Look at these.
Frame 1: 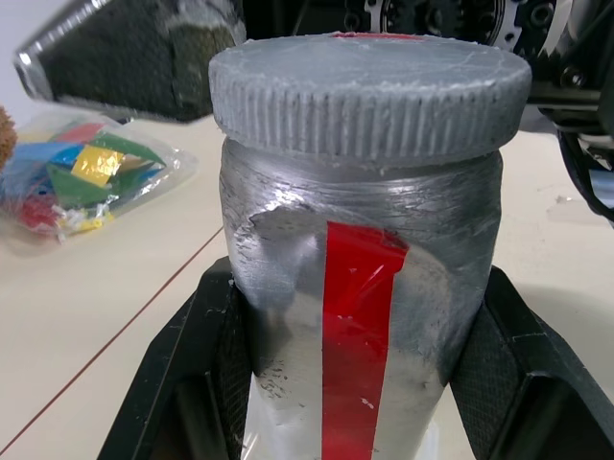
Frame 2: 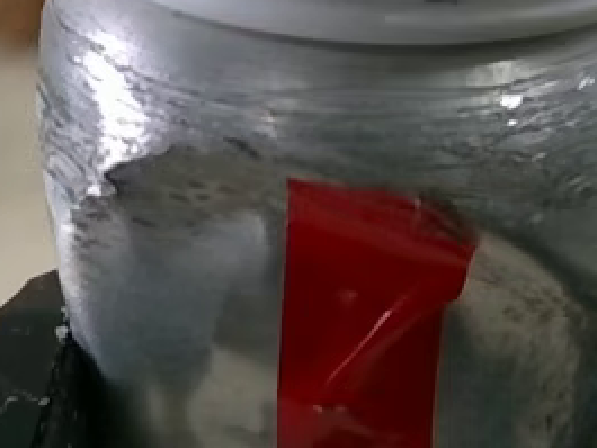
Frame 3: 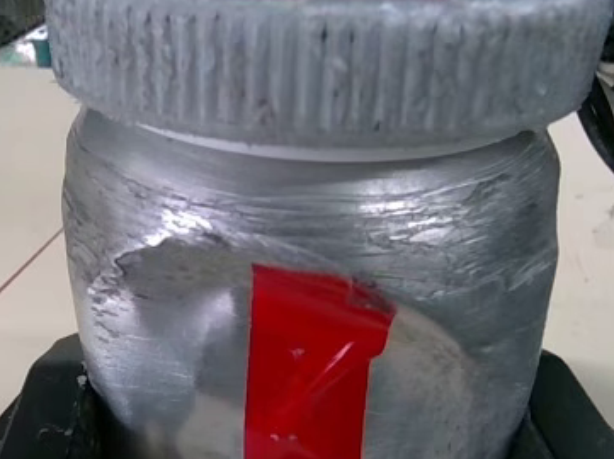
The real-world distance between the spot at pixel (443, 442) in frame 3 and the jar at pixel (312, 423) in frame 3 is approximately 13 mm.
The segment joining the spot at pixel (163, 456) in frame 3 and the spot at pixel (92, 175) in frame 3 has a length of 29 mm.
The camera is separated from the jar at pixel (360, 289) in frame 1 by 59 mm.
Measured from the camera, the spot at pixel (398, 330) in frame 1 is 63 mm away.
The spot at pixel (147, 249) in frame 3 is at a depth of 59 mm.
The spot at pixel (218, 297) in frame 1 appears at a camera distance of 71 mm.
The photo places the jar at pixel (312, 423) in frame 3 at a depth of 61 mm.
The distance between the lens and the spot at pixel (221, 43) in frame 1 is 69 mm.
